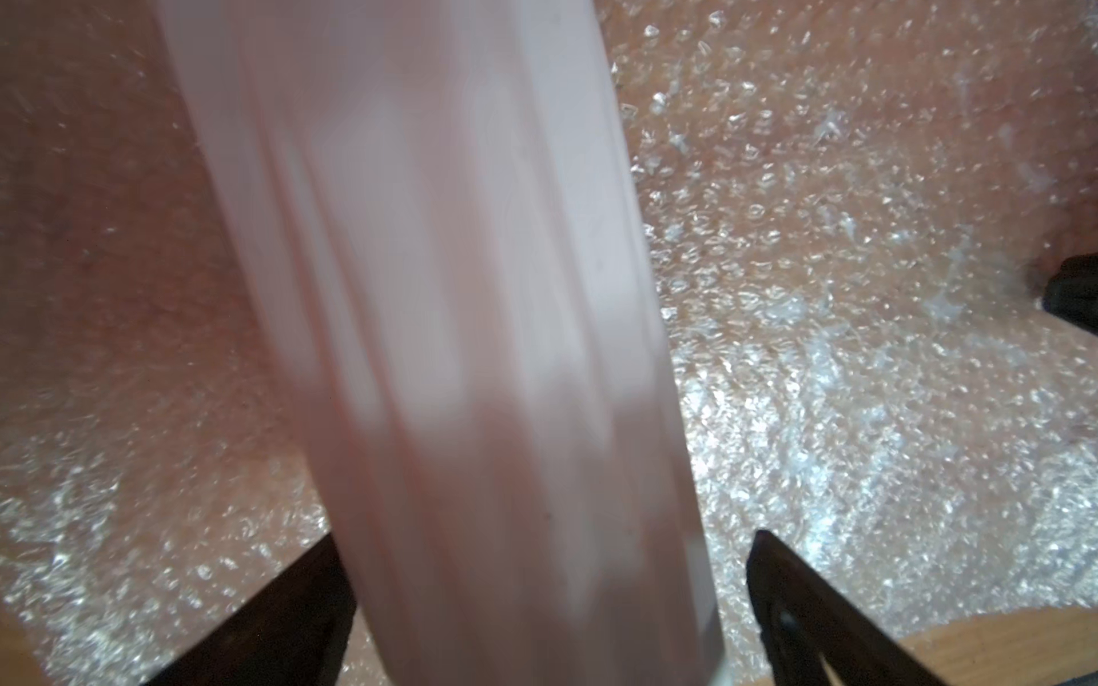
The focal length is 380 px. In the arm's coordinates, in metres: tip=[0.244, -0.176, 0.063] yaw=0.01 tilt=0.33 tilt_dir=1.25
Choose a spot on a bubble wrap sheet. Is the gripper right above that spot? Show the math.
Bubble wrap sheet: at (863, 146)
Going straight down, the gripper lands at: (540, 457)
Error right in the picture ≈ 0.114 m
Error up in the picture ≈ 0.104 m
Picture right, in the arm's axes = (cos(yaw), sin(yaw)) = (cos(0.01), sin(0.01)) = (1.000, 0.010)
Picture up, in the arm's axes = (-sin(yaw), cos(yaw)) = (-0.010, 1.000)
Move = error right · picture right + error up · picture up = 0.114 · (1.000, 0.010) + 0.104 · (-0.010, 1.000) = (0.113, 0.105) m
Target = tip + move = (0.244, -0.176) + (0.113, 0.105) = (0.357, -0.071) m
Distance to move = √(0.113² + 0.105²) = 0.154 m
Lined up (within 0.02 m)? 0.154 ≥ 0.02, so no
